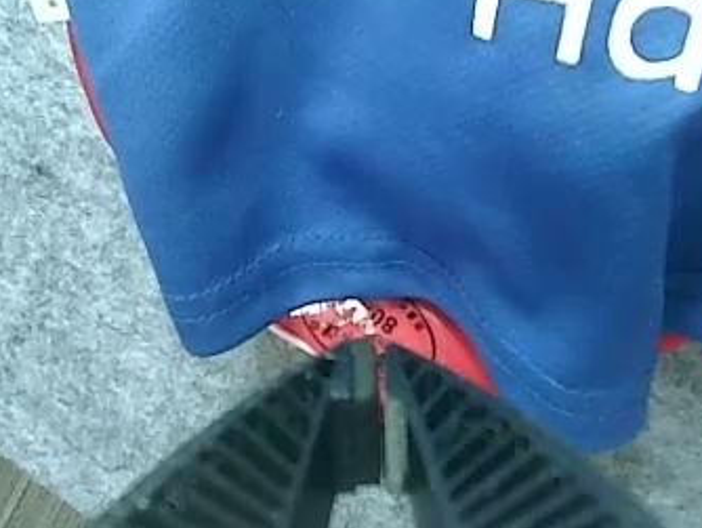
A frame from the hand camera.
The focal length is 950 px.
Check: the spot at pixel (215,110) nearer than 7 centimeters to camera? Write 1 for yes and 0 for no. 0
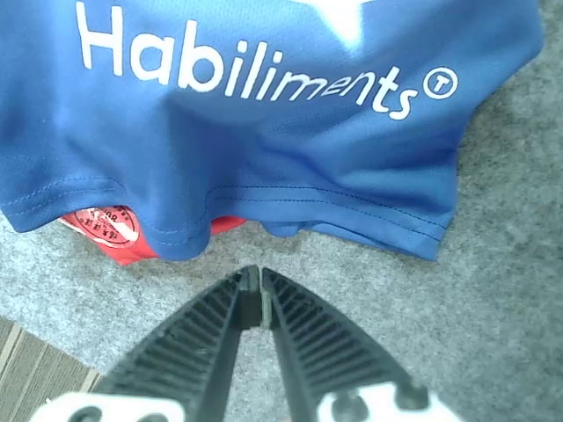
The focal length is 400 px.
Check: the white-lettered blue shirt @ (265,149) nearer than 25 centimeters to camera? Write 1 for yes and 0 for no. 1
